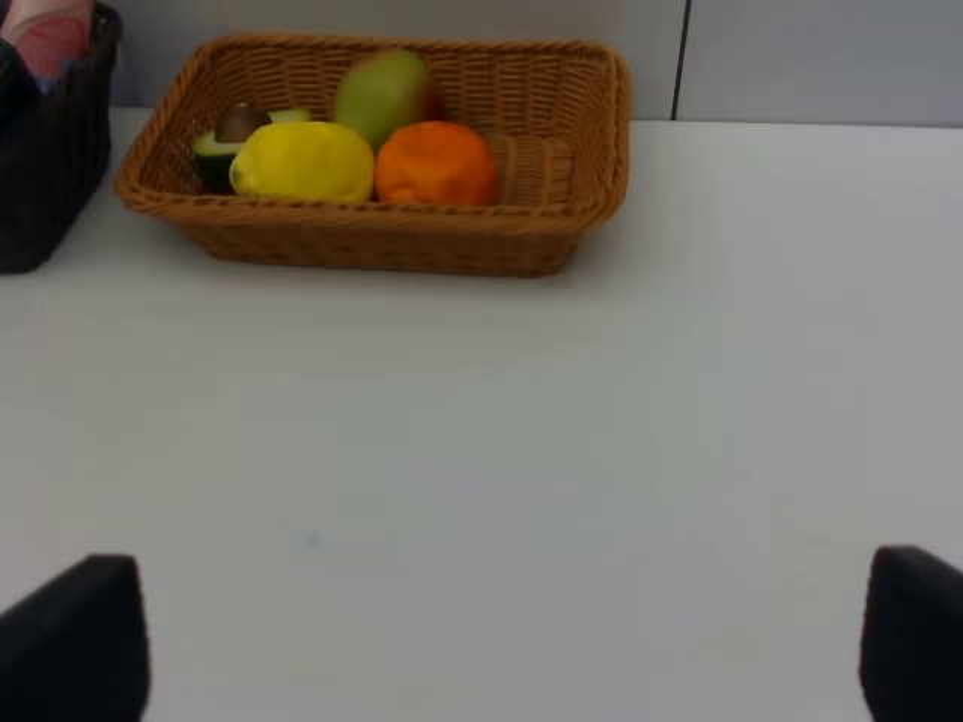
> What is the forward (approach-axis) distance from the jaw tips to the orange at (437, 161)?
0.439 m
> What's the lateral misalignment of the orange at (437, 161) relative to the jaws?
Left 0.027 m
